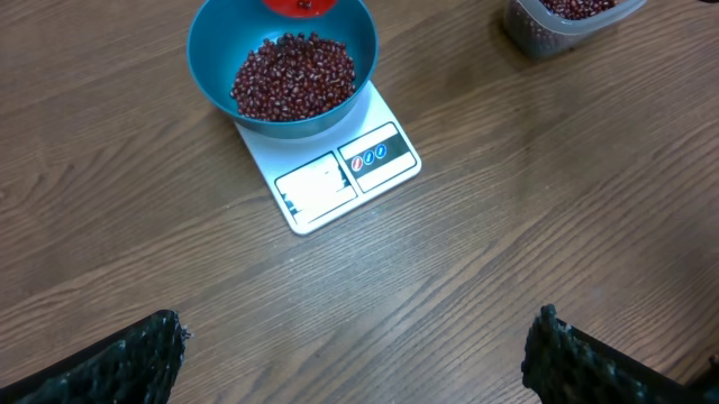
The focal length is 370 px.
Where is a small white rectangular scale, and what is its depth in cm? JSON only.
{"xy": [328, 170], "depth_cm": 37.4}
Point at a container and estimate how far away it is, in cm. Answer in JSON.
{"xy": [543, 33], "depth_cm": 39.9}
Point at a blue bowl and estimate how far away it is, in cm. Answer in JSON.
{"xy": [233, 23], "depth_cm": 35.6}
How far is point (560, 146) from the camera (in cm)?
41.7
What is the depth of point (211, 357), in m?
0.334
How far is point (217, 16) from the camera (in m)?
0.338
